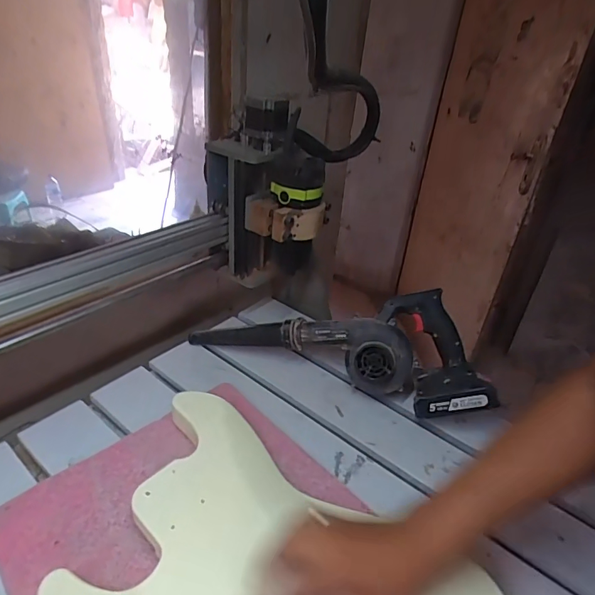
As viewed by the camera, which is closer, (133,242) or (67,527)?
(67,527)

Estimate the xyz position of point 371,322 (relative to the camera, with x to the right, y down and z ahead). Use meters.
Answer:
(0.110, 0.038, 0.658)

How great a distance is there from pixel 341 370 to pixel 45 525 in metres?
0.464

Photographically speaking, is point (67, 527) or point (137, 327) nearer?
point (67, 527)

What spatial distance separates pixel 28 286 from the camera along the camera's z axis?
519mm

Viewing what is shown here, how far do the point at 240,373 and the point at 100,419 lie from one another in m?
0.218

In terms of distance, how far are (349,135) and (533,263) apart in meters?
1.127

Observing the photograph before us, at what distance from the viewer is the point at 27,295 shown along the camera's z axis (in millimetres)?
517

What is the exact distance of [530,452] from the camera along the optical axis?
1.330 feet

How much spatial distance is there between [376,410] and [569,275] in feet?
5.048

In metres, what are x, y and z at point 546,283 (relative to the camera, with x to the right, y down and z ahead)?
(1.059, -0.060, 1.871)

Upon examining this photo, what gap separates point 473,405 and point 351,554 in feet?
1.048

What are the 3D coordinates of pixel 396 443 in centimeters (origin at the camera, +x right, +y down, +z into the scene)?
(14.2, 20.9, 63.0)

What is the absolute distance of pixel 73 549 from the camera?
46.0 centimetres

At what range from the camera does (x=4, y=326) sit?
514 millimetres

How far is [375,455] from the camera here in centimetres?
61.0

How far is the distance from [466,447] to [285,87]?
2.850 ft

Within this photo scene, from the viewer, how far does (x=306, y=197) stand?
0.645 m

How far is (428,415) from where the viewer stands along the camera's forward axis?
2.080ft

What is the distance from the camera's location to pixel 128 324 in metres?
0.977

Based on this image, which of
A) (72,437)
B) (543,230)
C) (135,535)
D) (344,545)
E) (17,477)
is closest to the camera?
(344,545)

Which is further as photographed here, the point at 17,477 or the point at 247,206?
the point at 247,206

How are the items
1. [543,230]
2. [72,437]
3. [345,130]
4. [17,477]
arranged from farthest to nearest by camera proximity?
[543,230], [345,130], [72,437], [17,477]
